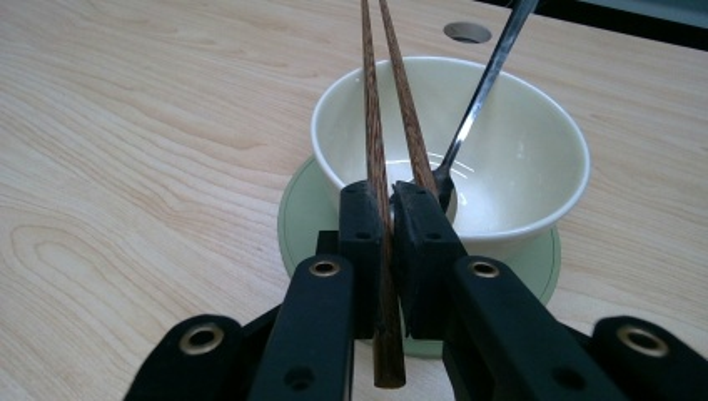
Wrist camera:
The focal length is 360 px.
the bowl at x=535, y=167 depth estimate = 18.4 cm
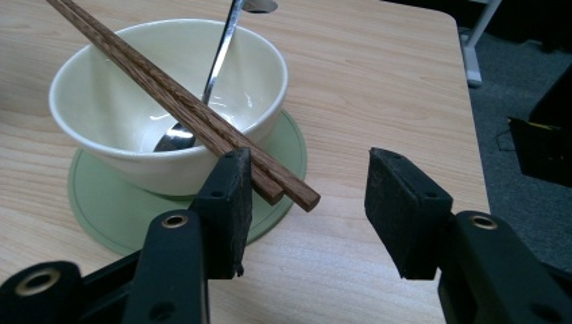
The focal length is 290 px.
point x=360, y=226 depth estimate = 18.3 cm
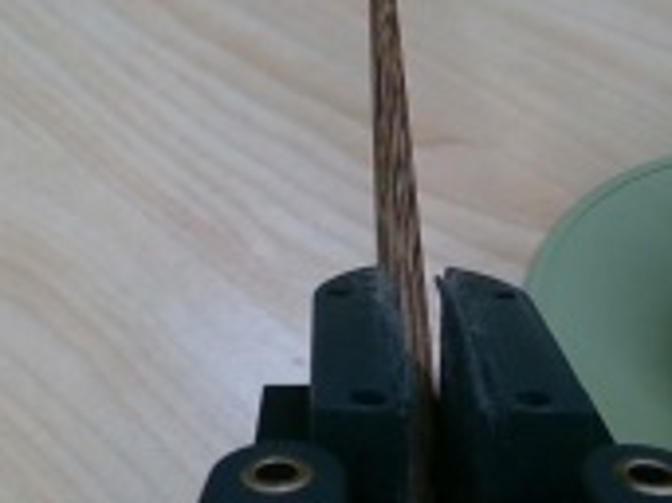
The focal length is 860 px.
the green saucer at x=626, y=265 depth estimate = 21.7 cm
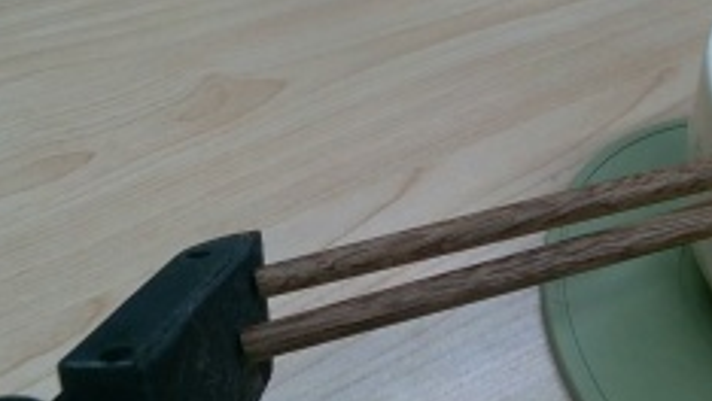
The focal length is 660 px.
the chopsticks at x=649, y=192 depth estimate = 8.6 cm
